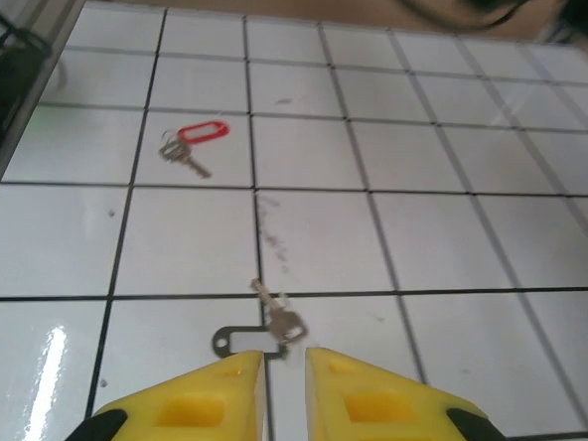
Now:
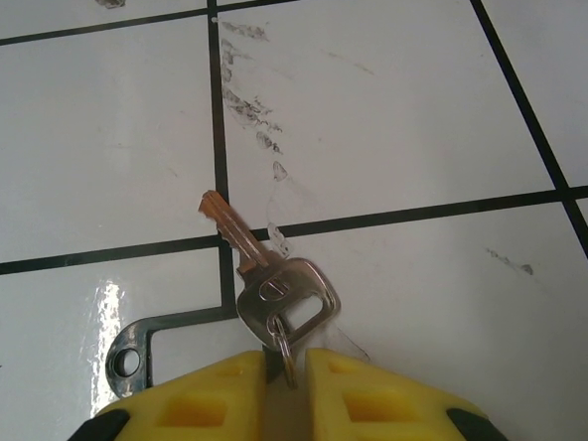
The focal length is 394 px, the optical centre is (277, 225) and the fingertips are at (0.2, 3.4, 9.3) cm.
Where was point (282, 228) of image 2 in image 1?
[286, 294]
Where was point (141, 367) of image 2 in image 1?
[226, 345]
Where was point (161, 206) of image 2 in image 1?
[231, 280]
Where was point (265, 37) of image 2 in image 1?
[280, 207]
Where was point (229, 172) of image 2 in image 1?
[263, 268]
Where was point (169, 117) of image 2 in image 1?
[234, 238]
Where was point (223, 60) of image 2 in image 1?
[260, 215]
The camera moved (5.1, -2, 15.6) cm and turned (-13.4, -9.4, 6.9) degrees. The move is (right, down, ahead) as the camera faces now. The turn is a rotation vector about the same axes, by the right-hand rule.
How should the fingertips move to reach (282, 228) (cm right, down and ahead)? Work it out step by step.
Same point in image 1: (286, 294)
Lens distortion: small
Without the rotation = (286, 294) rotated by (13.4, 9.4, -6.9) degrees = (354, 196)
Shift in x = 354 - 282 = 72 px
Pixels from centre = 354 - 277 = 77 px
Depth = (focal length * move right - pixels from centre * move ahead) / shift = (394 * 5.1 - 77 * 15.6) / 72 = (2009.4 - 1201.2) / 72 = 808.2 / 72 = 11.2 cm
Right of the camera = (x - centre x) * depth / focal length = (282 - 277) * 11.2 / 394 = 0.1 cm
Down from the camera = (y - centre y) * depth / focal length = (228 - 225) * 11.2 / 394 = 0.1 cm
From the fingertips = (right, down, depth) - fingertips = (0.1, 0.1, 11.2) - (0.2, 3.4, 9.3) = (-0.1, -3.3, 1.9) cm
If I closed now, would that point be between the fingertips? no
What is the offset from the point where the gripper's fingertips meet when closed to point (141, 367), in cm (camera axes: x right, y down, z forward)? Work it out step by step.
Same point in image 1: (226, 345)
Lens distortion: small
Without the rotation = (226, 345) rotated by (13.4, 9.4, -6.9) degrees = (300, 250)
Shift in x = 300 - 141 = 159 px
Pixels from centre = 300 - 277 = 23 px
Depth = (focal length * move right - pixels from centre * move ahead) / shift = (394 * 5.1 - 23 * 15.6) / 159 = (2009.4 - 358.8) / 159 = 1650.6 / 159 = 10.4 cm
Right of the camera = (x - centre x) * depth / focal length = (141 - 277) * 10.4 / 394 = -3.6 cm
Down from the camera = (y - centre y) * depth / focal length = (367 - 225) * 10.4 / 394 = 3.7 cm
From the fingertips = (right, down, depth) - fingertips = (-3.6, 3.7, 10.4) - (0.2, 3.4, 9.3) = (-3.8, 0.3, 1.1) cm
If I closed now, would that point be between the fingertips? maybe
